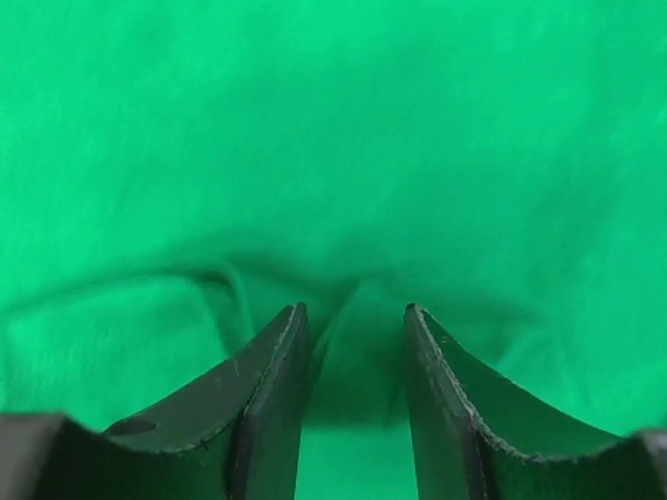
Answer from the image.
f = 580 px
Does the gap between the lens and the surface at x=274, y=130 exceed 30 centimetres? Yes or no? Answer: no
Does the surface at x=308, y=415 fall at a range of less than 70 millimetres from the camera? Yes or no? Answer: no
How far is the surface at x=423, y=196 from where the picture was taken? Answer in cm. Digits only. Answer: 15.7
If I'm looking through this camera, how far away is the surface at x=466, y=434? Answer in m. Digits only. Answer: 0.070
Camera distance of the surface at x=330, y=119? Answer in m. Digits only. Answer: 0.155
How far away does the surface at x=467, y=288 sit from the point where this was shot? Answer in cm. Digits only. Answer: 16.2
